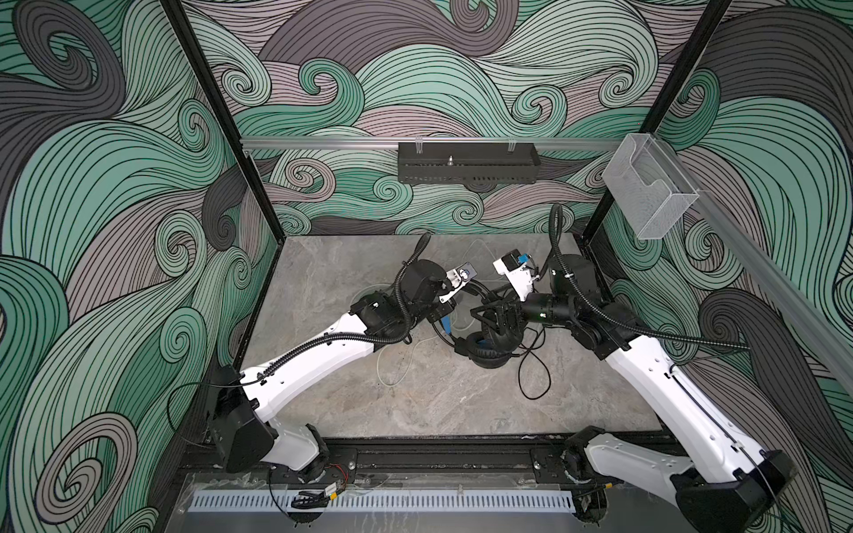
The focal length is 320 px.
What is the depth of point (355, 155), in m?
1.034
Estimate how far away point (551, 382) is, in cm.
88.2
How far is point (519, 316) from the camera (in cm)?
60.4
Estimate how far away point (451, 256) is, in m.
1.195
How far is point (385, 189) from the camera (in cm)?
114.4
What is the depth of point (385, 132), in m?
0.982
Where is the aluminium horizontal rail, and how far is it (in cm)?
(559, 141), 98.1 cm
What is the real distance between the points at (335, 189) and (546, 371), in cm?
89.3
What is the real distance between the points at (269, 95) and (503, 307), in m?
0.843
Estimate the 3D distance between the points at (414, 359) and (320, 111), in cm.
76.6
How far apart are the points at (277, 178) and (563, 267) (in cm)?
96.6
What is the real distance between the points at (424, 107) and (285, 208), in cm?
63.1
